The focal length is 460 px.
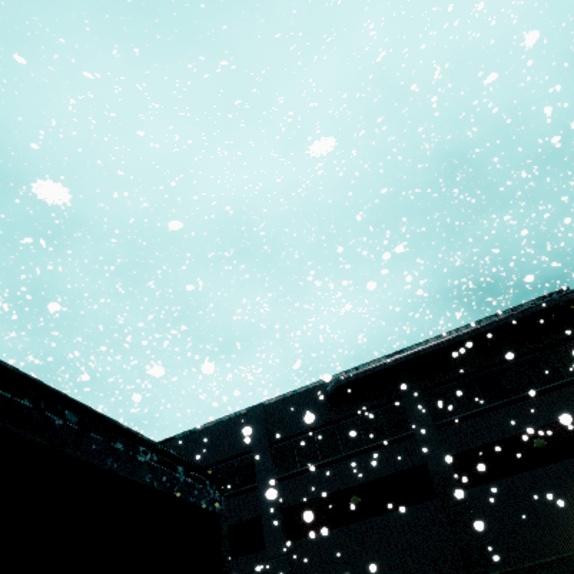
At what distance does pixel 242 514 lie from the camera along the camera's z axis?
21727 millimetres

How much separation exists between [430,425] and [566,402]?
5514 millimetres

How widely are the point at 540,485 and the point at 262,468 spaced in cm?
1209

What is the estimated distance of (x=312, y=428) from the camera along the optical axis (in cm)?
2287

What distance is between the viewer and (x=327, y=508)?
2035cm

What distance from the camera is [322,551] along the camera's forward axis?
19368 mm

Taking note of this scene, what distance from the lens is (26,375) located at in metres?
1.66

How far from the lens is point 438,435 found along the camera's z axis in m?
20.1

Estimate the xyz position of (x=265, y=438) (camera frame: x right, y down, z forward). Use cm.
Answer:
(-113, 788, 2336)

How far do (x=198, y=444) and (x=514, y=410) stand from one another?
52.6ft

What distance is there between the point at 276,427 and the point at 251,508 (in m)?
4.09

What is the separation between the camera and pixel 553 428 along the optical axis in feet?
61.3

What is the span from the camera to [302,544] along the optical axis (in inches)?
782

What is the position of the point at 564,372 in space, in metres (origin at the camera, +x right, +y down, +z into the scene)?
(11.94, 3.74, 19.88)

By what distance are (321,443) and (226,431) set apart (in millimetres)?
5539

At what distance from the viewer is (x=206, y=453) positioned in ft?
80.4

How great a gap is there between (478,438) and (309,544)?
28.4ft

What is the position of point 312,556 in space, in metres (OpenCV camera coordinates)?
(1.10, 11.67, 19.43)
